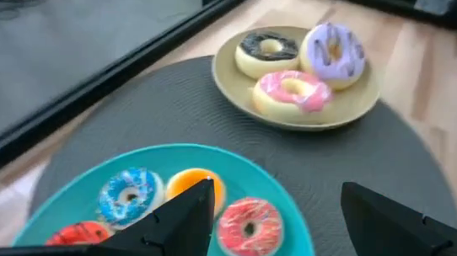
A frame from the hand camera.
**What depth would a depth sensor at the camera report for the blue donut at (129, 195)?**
204mm

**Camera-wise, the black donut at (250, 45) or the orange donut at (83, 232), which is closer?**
The orange donut

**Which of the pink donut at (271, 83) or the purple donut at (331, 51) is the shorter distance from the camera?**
The pink donut

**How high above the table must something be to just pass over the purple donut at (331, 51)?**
59mm

